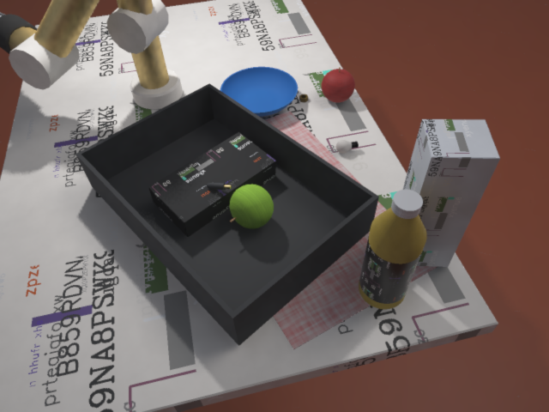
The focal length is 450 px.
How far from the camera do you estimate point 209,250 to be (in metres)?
0.649

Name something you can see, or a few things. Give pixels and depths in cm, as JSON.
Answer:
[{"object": "bulb", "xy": [346, 146], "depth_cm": 76.2}, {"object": "box", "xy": [449, 181], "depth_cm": 49.4}, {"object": "bottle", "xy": [393, 251], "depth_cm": 48.8}]

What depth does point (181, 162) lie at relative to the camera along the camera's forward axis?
770 mm

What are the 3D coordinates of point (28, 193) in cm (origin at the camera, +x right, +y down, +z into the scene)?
(-40.8, -2.1, 74.0)

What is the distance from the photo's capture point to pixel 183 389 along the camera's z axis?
0.526 m

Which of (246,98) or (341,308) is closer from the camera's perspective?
(341,308)

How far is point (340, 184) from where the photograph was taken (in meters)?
0.654

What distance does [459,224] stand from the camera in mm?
549

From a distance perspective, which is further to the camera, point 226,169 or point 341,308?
point 226,169

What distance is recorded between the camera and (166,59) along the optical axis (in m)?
0.993

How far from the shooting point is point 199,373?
537 millimetres

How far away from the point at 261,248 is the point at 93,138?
0.407m

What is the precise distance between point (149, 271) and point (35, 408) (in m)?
0.208

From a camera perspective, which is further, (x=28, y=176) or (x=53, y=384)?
(x=28, y=176)

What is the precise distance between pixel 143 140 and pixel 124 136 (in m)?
0.039

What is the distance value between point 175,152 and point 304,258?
35.7cm

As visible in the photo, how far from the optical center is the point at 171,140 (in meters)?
0.800

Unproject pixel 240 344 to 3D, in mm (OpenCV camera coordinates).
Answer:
(-42, 173, 558)
